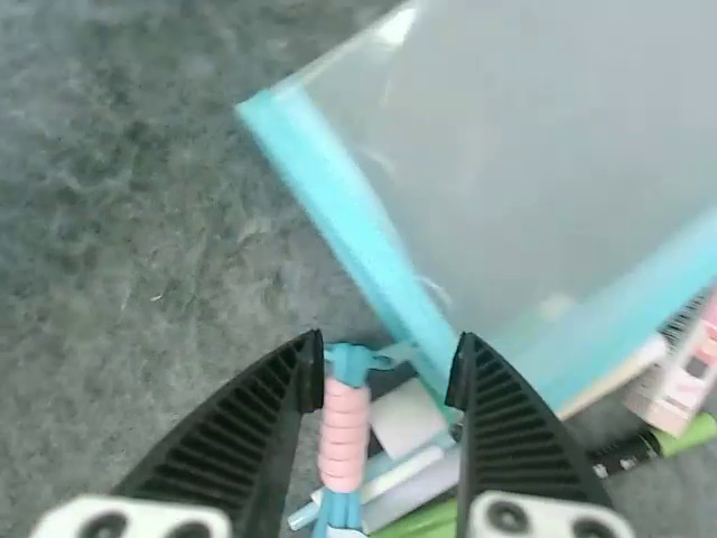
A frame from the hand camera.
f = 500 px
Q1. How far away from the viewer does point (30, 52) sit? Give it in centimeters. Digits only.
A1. 15.4

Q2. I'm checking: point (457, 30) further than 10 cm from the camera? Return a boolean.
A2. True

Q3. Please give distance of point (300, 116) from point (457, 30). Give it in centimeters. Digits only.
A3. 5.9

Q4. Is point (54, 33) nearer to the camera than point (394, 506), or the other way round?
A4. point (54, 33)

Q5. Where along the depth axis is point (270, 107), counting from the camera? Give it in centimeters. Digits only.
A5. 15.8

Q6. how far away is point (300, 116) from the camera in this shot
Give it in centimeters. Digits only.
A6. 16.6

